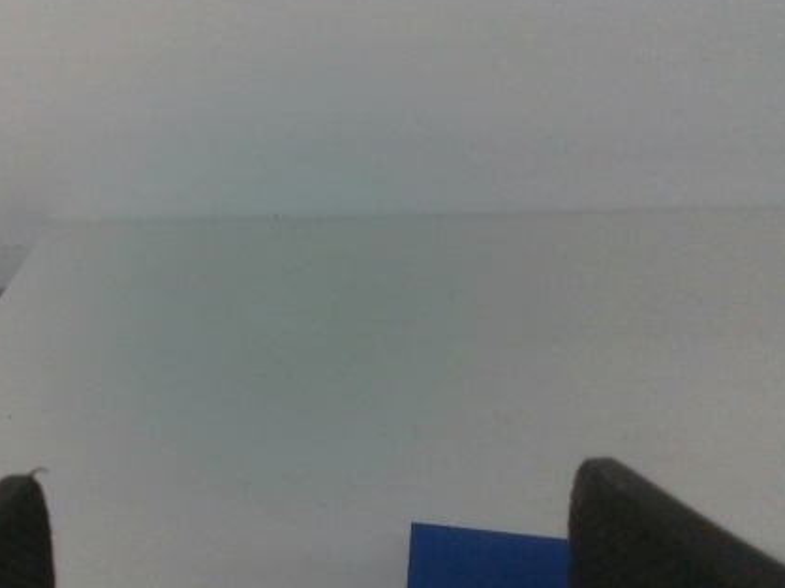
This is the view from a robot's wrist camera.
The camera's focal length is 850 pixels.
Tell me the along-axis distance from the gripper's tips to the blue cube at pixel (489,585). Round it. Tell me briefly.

About 12 cm along the axis.

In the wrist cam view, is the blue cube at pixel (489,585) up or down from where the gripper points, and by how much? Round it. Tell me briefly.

Around 10 cm down, I think.

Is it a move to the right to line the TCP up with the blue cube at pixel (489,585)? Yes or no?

yes

